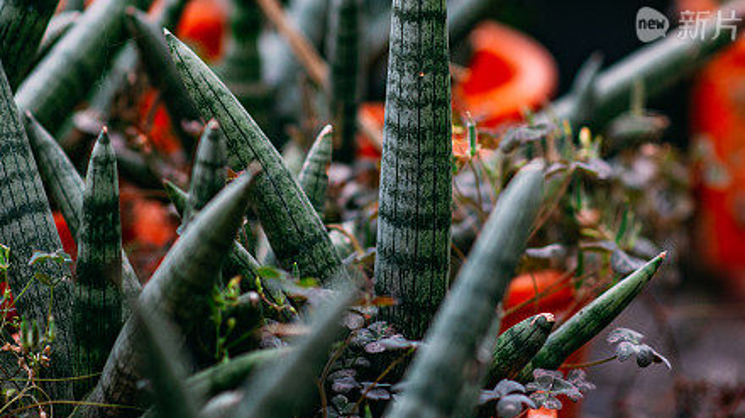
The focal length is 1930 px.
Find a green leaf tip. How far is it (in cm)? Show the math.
Position in the image: (275, 175)
Edge pixels: (170, 33), (327, 278)
Size in the image = sqrt((327 - 170)^2 + (278 - 33)^2) = 291 px
Real size: about 10.0 cm
Depth = focal length * real size / size in the image = 1930 * 10.0 / 291 = 66.3 cm
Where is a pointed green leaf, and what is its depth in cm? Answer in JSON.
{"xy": [432, 401], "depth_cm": 55.0}
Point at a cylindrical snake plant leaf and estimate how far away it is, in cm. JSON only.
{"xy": [415, 117], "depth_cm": 65.3}
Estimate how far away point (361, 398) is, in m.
0.644
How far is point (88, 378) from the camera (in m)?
0.658
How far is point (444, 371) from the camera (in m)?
0.548
